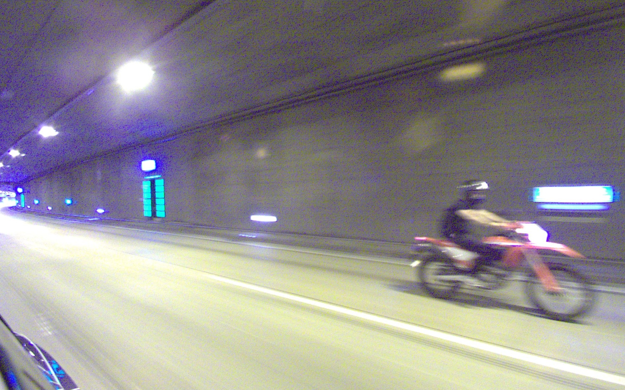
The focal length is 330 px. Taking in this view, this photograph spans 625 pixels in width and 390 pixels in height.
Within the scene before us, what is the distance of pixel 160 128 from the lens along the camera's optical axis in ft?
56.7

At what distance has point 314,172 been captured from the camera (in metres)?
11.5

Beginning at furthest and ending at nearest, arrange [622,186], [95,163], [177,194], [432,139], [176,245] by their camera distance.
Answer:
[95,163]
[177,194]
[176,245]
[432,139]
[622,186]

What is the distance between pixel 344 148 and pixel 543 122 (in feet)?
17.1

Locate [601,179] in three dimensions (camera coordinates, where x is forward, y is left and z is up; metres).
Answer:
(6.67, -5.75, 0.30)

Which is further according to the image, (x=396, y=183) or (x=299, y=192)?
(x=299, y=192)

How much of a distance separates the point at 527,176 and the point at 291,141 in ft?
24.4

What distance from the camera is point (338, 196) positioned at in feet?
35.7

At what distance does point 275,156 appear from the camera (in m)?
12.8

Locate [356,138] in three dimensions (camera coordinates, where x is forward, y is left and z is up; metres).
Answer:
(10.35, -1.38, 1.68)

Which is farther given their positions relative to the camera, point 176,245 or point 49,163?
point 49,163

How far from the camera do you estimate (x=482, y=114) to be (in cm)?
806

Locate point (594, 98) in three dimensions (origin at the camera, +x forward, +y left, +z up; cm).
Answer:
(679, -570, 191)

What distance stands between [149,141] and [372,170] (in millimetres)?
15413

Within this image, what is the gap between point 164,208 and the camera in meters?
19.0

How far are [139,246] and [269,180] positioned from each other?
501 cm

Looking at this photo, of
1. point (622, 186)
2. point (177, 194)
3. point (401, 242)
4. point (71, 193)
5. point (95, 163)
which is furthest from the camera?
point (71, 193)

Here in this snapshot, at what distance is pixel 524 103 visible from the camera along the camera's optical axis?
7504 mm

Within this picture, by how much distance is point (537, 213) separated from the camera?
7353 millimetres

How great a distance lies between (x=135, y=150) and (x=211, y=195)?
922cm

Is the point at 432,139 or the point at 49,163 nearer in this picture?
the point at 432,139

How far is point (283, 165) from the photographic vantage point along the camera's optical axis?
12.5m

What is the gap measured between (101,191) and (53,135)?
802cm
